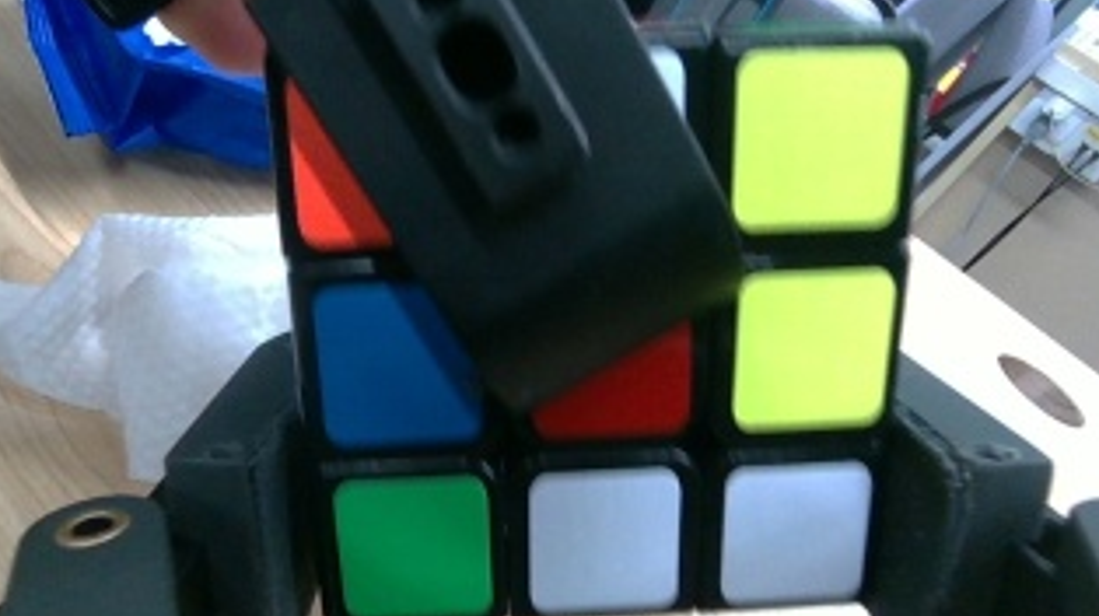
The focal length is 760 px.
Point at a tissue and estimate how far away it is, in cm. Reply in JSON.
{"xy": [124, 337], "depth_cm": 16.1}
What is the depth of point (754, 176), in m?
0.070
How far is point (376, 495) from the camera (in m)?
0.075
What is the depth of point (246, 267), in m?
0.163
